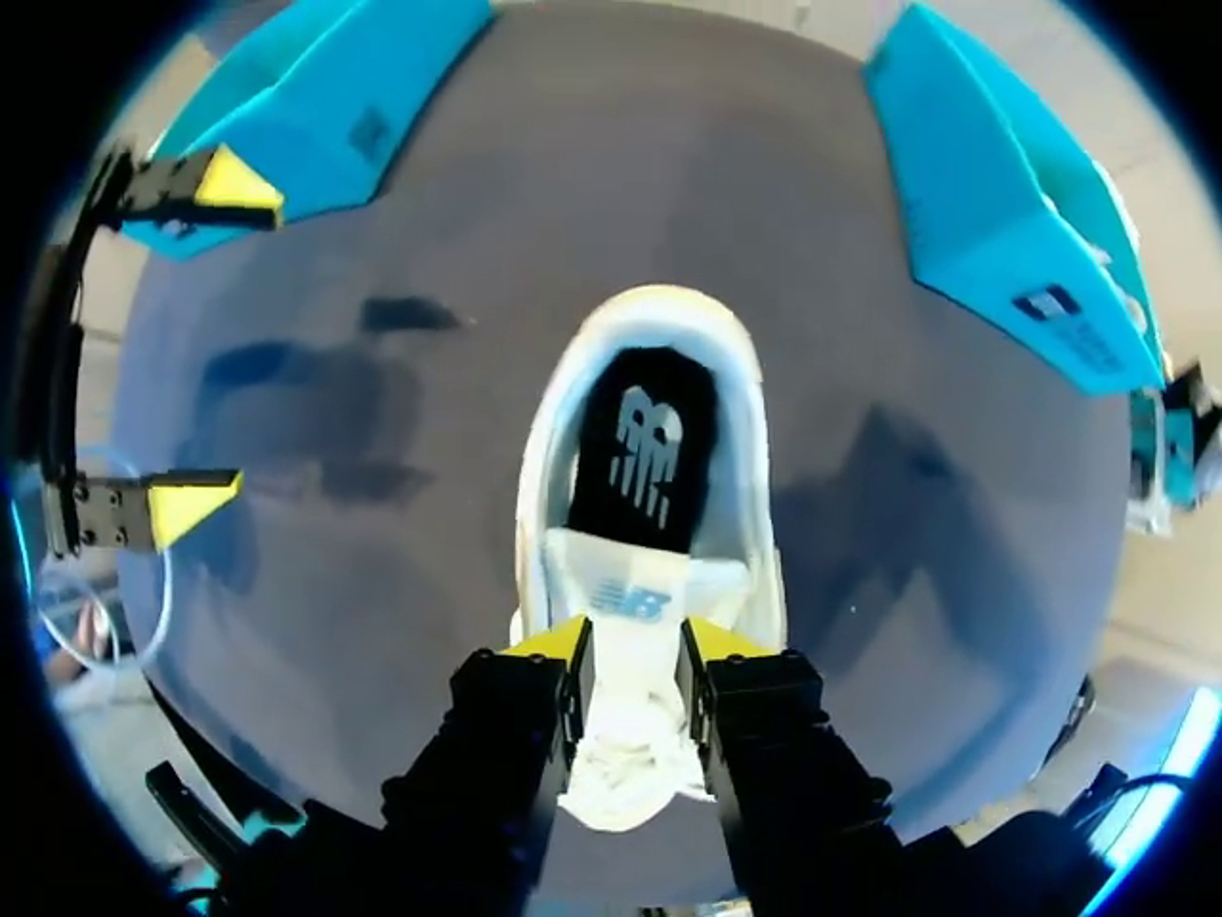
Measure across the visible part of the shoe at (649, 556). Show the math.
True size ≈ 8.8 cm
Opposite edges: (517, 570), (773, 544)
Size in the image = sqrt((773 - 517)^2 + (570 - 544)^2) = 257 px
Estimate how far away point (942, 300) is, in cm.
23.0
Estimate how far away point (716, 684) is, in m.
0.076
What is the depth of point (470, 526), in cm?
21.5
